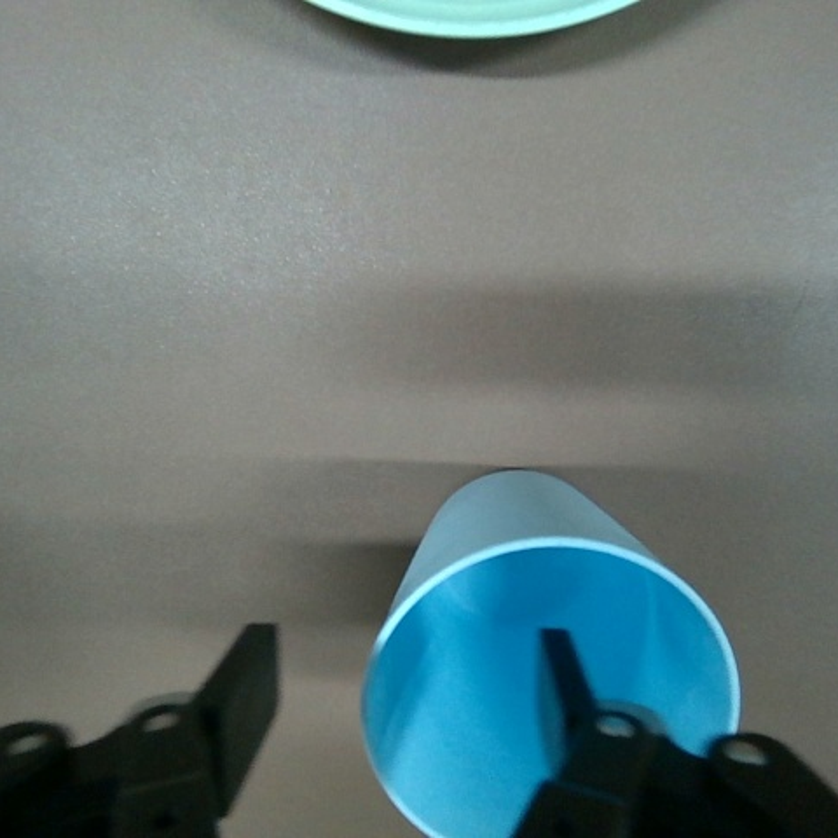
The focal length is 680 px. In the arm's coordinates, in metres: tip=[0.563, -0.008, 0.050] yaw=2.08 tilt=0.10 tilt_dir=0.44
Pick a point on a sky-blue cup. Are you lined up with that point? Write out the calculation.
Sky-blue cup: pixel (475, 723)
Spot straight below the gripper: (406, 682)
Gap right in the image ≈ 0.017 m
Gap up in the image ≈ -0.020 m
Image right, in the arm's axes = (cos(yaw), sin(yaw)) = (cos(2.08), sin(2.08)) = (-0.487, 0.873)
Image up, in the arm's axes = (-sin(yaw), cos(yaw)) = (-0.873, -0.487)
Move = gap right × image right + gap up × image up = 0.017 × (-0.487, 0.873) + (-0.020) × (-0.873, -0.487) = (0.009, 0.025) m
Goal = tip + move = (0.563, -0.008) + (0.009, 0.025) = (0.572, 0.017) m
Length of the move = √(0.009² + 0.025²) = 0.027 m
Lined up (within 0.02 m)? 0.027 ≥ 0.02, so no
